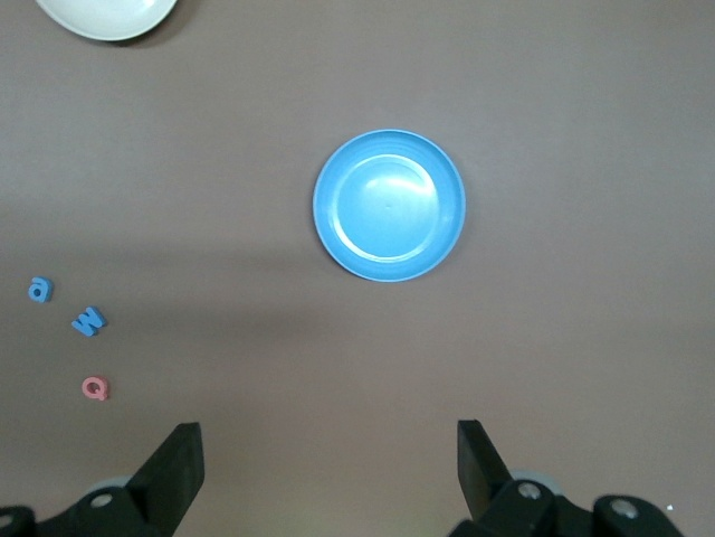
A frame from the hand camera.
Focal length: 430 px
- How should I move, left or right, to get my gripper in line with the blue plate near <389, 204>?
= right
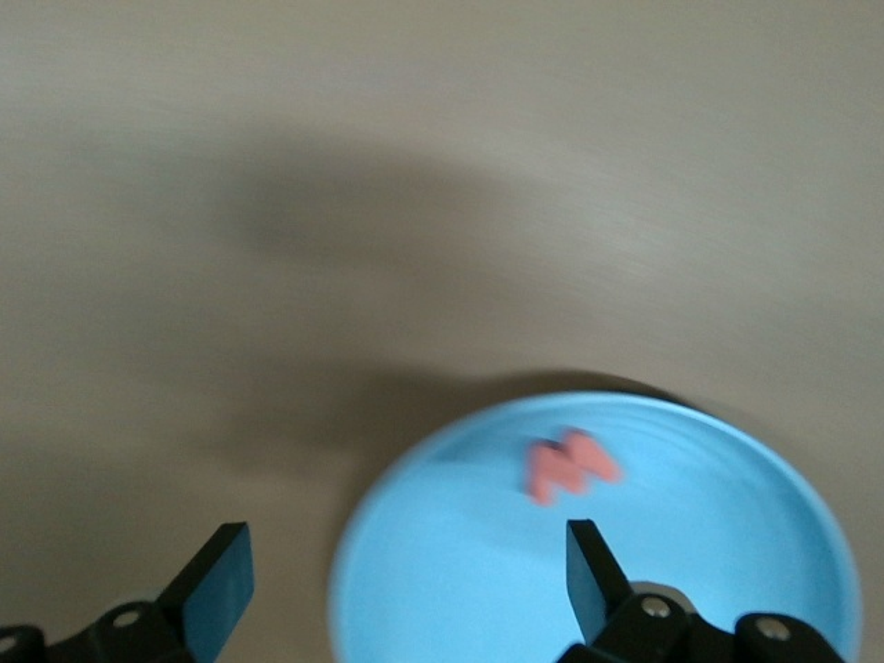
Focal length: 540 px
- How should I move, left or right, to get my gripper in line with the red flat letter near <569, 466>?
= right
